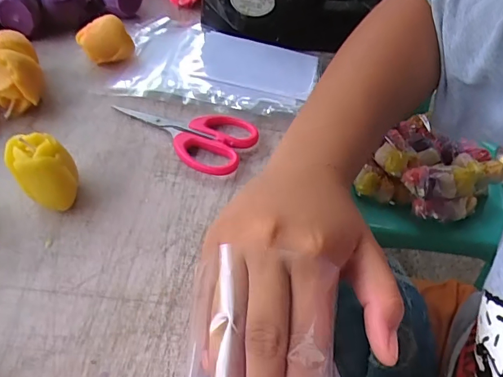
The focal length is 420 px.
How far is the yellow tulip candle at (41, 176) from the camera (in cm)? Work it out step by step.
Edge pixels: (16, 134), (67, 210)
Actual size ~ 5.4 cm
Apparent size = sqrt((67 - 16)**2 + (210 - 134)**2) = 92 px
Depth = focal length * actual size / apparent size = 420 * 5.4 / 92 = 24.7 cm
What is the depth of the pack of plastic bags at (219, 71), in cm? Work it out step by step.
Edge pixels: (105, 67), (309, 94)
Actual size ~ 18.3 cm
Apparent size = sqrt((309 - 105)**2 + (94 - 67)**2) = 206 px
Depth = focal length * actual size / apparent size = 420 * 18.3 / 206 = 37.3 cm
